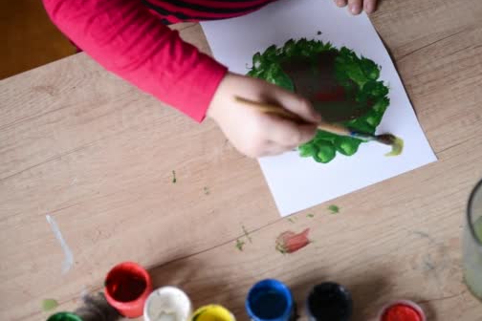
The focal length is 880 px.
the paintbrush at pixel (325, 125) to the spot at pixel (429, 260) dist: 15.8 centimeters
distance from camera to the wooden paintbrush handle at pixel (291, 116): 81.1 centimeters
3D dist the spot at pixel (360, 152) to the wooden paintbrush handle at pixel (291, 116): 9.7 centimeters
